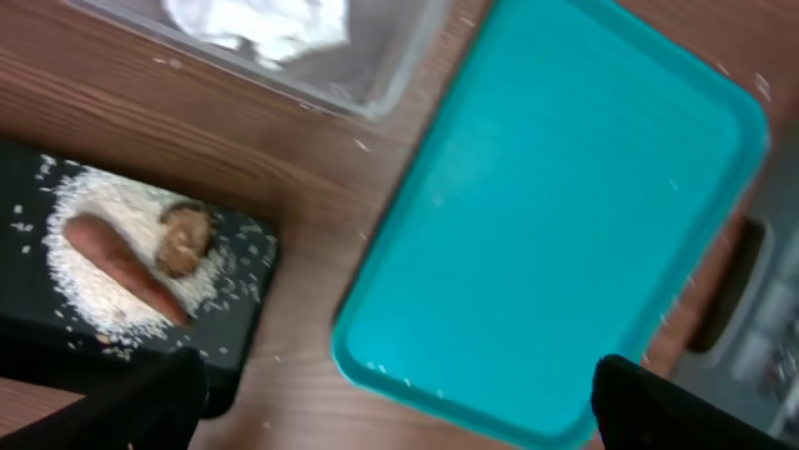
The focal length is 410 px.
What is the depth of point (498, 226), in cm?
38.7
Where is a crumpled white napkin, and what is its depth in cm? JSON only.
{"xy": [264, 24], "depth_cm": 30.6}
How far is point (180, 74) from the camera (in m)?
0.330
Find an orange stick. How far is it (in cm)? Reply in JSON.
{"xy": [126, 268], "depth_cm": 33.0}
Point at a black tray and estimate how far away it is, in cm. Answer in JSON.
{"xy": [244, 328], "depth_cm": 37.4}
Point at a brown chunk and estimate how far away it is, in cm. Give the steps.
Location: (182, 238)
Edge pixels: (177, 277), (191, 205)
Apparent size = sqrt((191 - 177)^2 + (277 - 205)^2) = 73 px
Real size ≈ 6.2 cm
Distance = focal length * real size / apparent size = 410 * 6.2 / 73 = 34.8 cm
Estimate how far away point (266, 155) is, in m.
0.351
